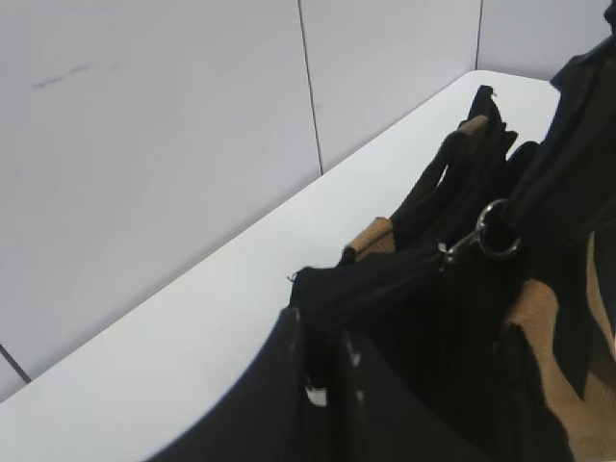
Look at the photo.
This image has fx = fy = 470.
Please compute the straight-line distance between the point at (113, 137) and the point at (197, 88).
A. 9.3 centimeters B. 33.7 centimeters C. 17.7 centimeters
A. 9.3 centimeters
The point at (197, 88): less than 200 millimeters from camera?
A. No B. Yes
A. No
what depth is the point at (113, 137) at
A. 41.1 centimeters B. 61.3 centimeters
A. 41.1 centimeters
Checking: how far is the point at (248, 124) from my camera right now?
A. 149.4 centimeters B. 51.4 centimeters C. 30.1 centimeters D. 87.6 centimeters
B. 51.4 centimeters
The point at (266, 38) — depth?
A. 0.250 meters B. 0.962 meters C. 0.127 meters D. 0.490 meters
D. 0.490 meters
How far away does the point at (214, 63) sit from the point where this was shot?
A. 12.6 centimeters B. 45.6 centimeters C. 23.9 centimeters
B. 45.6 centimeters
